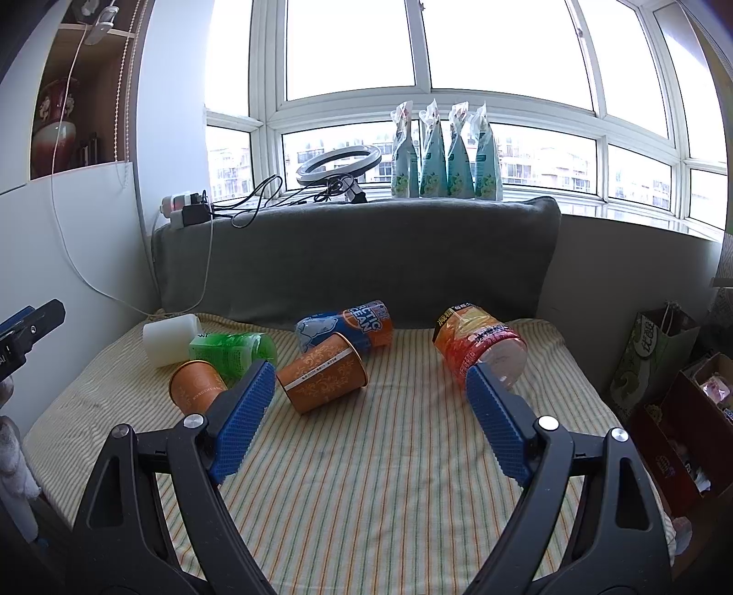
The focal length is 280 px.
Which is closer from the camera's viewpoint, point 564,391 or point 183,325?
point 564,391

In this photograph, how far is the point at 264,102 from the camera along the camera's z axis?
102.6 centimetres

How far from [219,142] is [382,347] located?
1020 millimetres

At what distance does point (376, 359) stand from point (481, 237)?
248 mm

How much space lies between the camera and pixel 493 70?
880mm

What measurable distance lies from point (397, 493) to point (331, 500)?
5.5 centimetres

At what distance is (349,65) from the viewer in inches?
37.82

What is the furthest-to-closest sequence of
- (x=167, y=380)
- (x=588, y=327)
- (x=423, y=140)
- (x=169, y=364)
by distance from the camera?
(x=423, y=140)
(x=588, y=327)
(x=169, y=364)
(x=167, y=380)

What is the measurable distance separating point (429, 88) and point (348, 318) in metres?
1.094

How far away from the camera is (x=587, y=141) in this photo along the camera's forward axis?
89.7 cm

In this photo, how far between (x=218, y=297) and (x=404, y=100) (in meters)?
1.038

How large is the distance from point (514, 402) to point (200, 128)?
99.0 cm

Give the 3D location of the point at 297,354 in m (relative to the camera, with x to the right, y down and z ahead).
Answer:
(-0.103, 0.095, 0.396)

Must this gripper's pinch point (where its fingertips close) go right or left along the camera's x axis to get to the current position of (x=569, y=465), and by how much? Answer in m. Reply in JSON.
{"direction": "right", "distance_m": 0.051}

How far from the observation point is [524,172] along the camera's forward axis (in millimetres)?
1039

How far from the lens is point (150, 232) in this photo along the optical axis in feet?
1.783

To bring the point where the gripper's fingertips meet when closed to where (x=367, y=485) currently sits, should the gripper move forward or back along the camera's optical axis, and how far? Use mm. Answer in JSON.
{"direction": "forward", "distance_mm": 69}

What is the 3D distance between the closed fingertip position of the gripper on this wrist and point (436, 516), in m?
0.153

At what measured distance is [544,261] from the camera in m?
0.409

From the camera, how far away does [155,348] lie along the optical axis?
333mm

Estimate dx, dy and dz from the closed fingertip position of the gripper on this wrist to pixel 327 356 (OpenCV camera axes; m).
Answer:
(-0.043, 0.033, 0.160)

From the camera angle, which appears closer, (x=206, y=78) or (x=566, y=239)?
(x=566, y=239)

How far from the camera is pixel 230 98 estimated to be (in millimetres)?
880

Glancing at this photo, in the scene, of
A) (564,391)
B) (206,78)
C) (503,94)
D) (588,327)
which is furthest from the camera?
(503,94)

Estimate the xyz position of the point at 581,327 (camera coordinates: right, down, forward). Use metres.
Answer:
(0.427, 0.074, 0.443)

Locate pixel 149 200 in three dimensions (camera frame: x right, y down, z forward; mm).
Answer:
(-554, -228, 531)

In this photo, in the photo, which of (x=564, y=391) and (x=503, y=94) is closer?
(x=564, y=391)
